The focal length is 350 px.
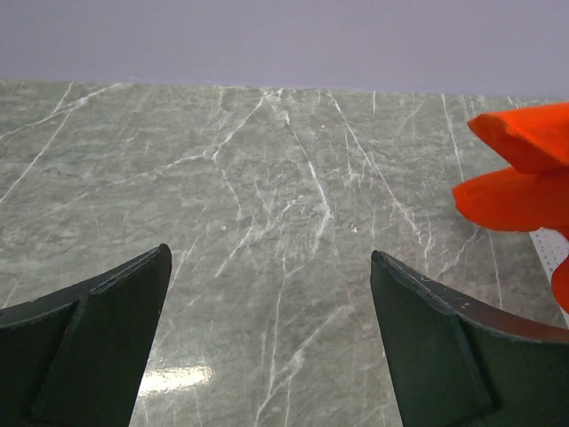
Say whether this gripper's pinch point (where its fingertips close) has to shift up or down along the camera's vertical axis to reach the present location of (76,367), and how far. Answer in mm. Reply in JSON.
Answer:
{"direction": "down", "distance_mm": 19}

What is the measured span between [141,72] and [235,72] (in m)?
0.147

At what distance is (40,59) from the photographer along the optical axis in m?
0.502

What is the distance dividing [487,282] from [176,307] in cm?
40.8

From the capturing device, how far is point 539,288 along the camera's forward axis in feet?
1.582

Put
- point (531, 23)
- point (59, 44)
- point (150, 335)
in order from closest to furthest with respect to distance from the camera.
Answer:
point (150, 335) → point (59, 44) → point (531, 23)

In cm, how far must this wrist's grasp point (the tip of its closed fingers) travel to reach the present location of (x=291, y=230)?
31.2

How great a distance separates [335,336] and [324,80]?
438 mm

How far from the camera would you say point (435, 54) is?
61.0 cm

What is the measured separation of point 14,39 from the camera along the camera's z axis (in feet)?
1.559

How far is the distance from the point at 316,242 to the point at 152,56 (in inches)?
14.80

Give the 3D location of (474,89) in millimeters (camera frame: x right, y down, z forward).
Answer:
(385, -255, 695)

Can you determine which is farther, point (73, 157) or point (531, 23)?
point (531, 23)

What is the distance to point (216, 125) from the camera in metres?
0.534

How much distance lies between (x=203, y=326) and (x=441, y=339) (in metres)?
0.333

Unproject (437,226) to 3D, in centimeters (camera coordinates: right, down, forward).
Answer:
(22.6, 1.6, 50.8)

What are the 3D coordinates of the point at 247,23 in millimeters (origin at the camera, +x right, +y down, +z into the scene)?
(-53, -284, 510)

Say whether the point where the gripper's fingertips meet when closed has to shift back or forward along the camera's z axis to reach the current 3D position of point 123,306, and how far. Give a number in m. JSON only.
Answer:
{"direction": "back", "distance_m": 0.043}

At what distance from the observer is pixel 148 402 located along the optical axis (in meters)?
0.333

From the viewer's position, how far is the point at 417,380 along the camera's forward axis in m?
0.097

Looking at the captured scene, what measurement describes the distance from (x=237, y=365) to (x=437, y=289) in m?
0.311

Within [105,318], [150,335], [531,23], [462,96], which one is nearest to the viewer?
[105,318]

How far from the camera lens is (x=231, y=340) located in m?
0.376

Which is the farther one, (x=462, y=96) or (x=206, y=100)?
(x=462, y=96)

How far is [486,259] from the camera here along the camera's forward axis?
49.3 cm

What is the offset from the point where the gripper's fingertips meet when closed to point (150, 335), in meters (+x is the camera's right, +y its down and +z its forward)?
(-0.044, 0.027, -0.020)

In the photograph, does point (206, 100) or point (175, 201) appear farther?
point (206, 100)
